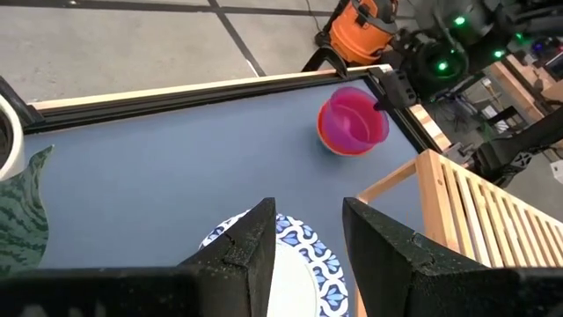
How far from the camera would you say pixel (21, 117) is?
Around 32.1 centimeters.
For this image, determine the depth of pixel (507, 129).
Around 283.1 centimeters.
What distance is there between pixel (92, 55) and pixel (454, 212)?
Around 171.3 centimeters.
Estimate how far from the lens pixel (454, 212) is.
Around 36.8 centimeters.
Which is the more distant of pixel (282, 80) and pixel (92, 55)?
Pixel (92, 55).
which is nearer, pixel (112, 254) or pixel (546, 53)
Pixel (112, 254).
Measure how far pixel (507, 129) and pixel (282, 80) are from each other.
Around 316.6 centimeters.
